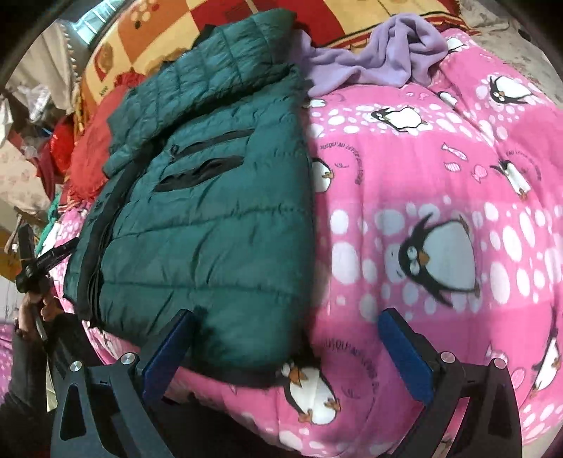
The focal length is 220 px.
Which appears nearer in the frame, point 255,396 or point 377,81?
point 255,396

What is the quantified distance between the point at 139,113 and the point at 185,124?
0.149m

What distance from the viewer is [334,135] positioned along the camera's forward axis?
0.538ft

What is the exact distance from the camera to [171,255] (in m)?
0.125

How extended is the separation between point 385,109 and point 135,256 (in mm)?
272

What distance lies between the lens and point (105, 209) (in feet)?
0.720

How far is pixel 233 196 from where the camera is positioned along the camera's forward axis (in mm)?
126

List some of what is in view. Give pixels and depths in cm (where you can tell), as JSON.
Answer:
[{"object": "lilac garment", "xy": [379, 52]}, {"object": "pink blanket", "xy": [440, 176], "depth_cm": 11.2}, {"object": "jacket", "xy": [211, 219], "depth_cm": 12.4}]

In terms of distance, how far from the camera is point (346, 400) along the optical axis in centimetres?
9.3

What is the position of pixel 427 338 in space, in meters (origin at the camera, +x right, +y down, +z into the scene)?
(0.073, 0.045, 0.086)

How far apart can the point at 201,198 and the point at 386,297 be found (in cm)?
12.8

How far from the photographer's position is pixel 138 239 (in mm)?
153

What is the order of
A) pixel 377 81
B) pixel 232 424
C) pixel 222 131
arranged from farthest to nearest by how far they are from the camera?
pixel 377 81 → pixel 222 131 → pixel 232 424

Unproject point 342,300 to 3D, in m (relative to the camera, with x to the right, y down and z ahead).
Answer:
(0.031, 0.027, 0.110)

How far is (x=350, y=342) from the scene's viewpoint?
0.102 metres

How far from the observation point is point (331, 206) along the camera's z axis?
0.135 m

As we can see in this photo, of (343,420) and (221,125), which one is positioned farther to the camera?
(221,125)

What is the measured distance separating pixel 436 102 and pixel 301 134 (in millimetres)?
176
